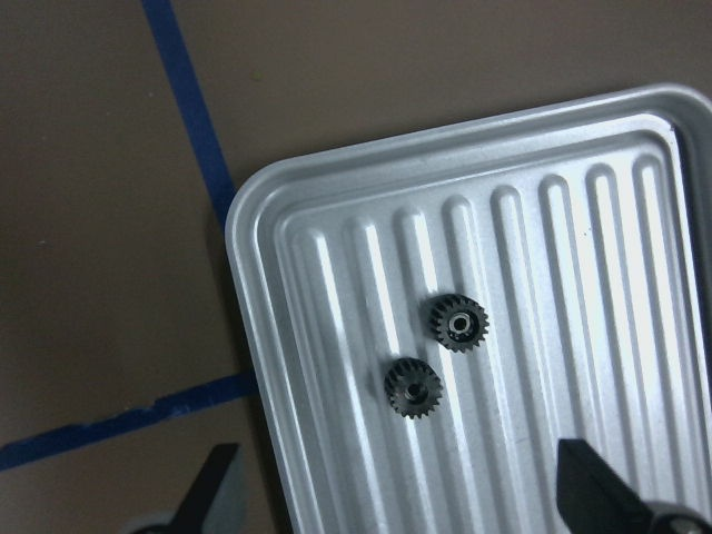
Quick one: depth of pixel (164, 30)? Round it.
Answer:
0.19 meters
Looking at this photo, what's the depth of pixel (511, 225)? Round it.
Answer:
0.21 meters
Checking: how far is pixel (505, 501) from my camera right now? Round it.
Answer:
0.22 meters
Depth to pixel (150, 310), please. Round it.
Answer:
0.20 meters
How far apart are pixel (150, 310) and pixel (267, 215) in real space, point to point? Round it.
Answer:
0.06 meters
